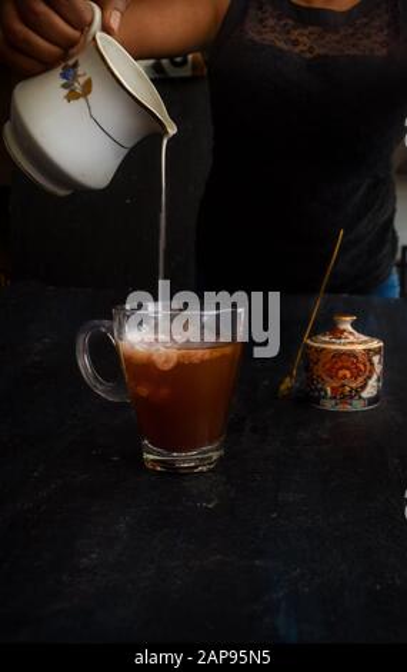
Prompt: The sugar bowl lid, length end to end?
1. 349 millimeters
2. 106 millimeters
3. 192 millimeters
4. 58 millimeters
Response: 4. 58 millimeters

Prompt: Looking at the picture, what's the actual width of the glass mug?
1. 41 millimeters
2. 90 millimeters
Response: 2. 90 millimeters

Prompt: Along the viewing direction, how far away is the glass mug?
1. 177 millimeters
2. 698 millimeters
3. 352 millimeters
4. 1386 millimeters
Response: 2. 698 millimeters

